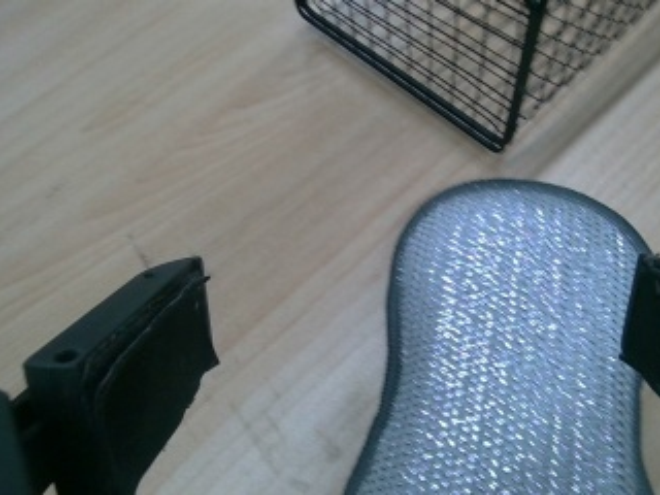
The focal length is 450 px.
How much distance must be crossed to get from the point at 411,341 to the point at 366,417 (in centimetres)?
3.5

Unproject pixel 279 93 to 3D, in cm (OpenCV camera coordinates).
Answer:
(-2.7, -8.3, 24.4)

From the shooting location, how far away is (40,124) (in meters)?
0.274

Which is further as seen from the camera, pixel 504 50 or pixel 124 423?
pixel 504 50

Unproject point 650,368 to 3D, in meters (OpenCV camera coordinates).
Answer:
(0.060, 0.023, 0.079)

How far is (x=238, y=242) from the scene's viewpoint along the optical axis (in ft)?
0.694

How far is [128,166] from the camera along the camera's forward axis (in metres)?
0.245

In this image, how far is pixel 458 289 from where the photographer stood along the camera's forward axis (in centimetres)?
16.2

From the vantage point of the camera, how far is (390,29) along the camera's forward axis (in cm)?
24.0

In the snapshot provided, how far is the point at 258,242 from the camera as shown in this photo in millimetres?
209

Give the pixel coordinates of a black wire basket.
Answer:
(467,52)

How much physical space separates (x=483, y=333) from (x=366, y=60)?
0.513ft

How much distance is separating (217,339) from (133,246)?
6.8 centimetres

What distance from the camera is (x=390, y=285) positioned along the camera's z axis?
175 millimetres

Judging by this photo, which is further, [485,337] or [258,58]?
[258,58]

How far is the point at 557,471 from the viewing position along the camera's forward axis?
0.133 m

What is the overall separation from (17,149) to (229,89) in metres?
0.127
